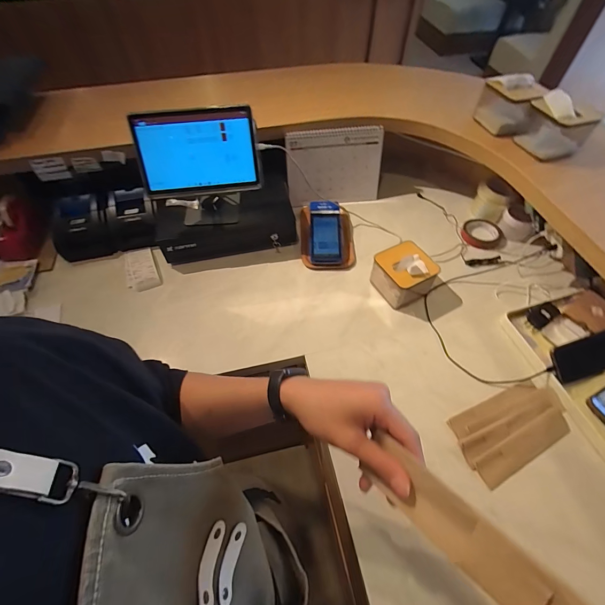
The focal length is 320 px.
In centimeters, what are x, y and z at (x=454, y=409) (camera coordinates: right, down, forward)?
(28.8, 20.3, 61.6)

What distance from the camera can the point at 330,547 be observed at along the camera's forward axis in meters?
1.192

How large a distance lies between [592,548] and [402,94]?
1217 millimetres

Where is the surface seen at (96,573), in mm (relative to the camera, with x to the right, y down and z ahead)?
(-117, 154, 184)

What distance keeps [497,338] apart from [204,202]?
2.445 ft

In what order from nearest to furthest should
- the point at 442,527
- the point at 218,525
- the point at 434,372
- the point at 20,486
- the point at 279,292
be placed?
the point at 20,486 < the point at 442,527 < the point at 218,525 < the point at 434,372 < the point at 279,292

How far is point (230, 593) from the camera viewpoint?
0.294 m

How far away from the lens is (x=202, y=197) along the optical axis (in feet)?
2.636

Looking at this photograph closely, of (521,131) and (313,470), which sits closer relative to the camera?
(521,131)

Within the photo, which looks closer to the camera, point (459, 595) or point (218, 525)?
point (218, 525)

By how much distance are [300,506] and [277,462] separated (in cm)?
19.2

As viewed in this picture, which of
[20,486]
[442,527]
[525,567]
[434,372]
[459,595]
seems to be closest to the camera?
[20,486]

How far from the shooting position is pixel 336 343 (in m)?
0.702

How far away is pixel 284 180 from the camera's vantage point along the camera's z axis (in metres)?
0.874

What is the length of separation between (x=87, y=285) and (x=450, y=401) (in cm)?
86.5

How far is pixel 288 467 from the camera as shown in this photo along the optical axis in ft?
4.492

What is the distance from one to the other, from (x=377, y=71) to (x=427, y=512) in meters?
1.167

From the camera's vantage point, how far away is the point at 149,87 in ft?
3.282

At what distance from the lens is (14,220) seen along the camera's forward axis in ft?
2.755

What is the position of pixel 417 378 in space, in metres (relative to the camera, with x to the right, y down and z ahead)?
(0.234, 0.155, 0.660)

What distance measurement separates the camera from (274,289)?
2.577ft

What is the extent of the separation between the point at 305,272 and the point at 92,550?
686 millimetres

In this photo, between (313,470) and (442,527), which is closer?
(442,527)
